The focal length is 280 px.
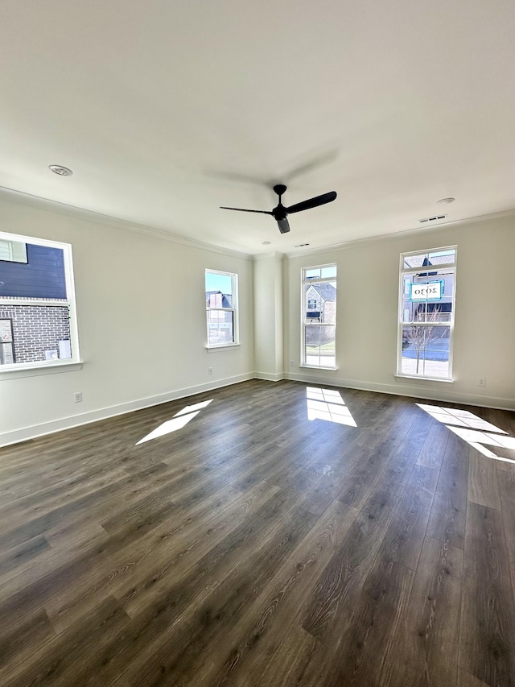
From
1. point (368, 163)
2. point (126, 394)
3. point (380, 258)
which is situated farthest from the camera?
point (380, 258)

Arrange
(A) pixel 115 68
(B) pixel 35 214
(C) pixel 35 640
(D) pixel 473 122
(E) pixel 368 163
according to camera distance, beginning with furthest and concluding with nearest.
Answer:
(B) pixel 35 214 → (E) pixel 368 163 → (D) pixel 473 122 → (A) pixel 115 68 → (C) pixel 35 640

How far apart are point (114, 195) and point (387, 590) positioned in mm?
4129

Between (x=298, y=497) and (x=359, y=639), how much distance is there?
988mm

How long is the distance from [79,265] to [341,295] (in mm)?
4346

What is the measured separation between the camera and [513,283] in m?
3.98

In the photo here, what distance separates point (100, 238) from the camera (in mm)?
3861

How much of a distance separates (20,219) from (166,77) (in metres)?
2.63

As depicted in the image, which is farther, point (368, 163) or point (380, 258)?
point (380, 258)

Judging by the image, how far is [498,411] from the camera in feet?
13.3

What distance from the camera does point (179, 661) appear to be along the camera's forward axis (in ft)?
3.75

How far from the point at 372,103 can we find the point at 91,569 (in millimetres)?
3363

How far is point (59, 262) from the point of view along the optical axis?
3600 mm

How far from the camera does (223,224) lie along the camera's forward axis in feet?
13.7

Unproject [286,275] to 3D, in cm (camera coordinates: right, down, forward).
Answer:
(63, -149, 623)

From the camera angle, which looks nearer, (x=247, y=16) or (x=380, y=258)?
(x=247, y=16)

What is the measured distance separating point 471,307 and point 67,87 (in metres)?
5.20

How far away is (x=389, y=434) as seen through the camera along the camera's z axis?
3.32 meters

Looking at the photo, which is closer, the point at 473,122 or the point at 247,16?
the point at 247,16

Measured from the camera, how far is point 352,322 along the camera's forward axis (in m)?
5.44

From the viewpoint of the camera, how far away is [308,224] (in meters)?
4.22

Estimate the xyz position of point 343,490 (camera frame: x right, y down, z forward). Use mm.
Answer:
(685, 1177, 2266)

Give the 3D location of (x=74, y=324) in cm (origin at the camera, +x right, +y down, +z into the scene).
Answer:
(-237, -24, 368)
